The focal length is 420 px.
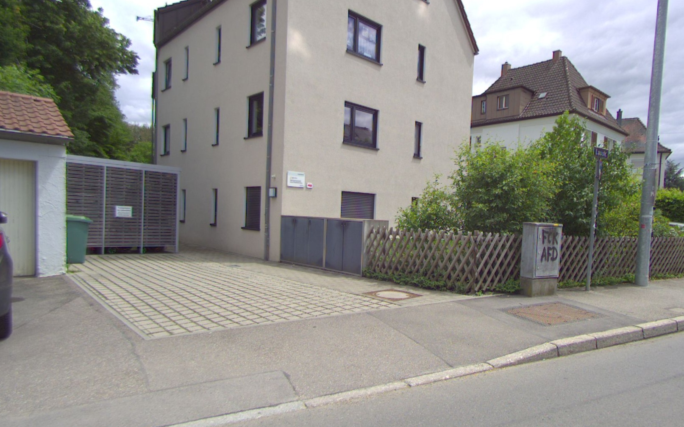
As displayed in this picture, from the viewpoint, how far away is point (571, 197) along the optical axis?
8717mm

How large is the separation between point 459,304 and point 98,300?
17.9 ft

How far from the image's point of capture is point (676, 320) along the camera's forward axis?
642 centimetres

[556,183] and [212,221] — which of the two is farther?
[212,221]

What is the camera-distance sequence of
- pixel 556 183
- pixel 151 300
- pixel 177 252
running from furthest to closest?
pixel 177 252 > pixel 556 183 > pixel 151 300

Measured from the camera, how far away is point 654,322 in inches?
240

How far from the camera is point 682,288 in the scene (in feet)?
28.8

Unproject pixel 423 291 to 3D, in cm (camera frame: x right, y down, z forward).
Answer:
(147, 135, 736)

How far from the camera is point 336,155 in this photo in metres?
13.3

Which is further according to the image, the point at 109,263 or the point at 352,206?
the point at 352,206

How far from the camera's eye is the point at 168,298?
21.9 feet

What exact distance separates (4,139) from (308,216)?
6059mm

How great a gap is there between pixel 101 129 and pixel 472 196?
30.1 metres

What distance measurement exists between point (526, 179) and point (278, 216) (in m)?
6.66

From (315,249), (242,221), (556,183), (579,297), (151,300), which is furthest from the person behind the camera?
(242,221)

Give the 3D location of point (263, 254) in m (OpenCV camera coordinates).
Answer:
(-2.29, 1.16, 12.39)

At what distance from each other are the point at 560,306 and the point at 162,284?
6921 millimetres

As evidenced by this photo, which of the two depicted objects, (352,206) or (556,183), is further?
(352,206)

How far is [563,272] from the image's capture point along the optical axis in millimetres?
8635

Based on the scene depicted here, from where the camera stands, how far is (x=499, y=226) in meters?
8.08

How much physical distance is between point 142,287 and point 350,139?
8.20m

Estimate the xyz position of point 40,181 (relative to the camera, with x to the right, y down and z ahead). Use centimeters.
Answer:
(-553, -55, 809)

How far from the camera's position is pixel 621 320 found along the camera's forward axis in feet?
19.7
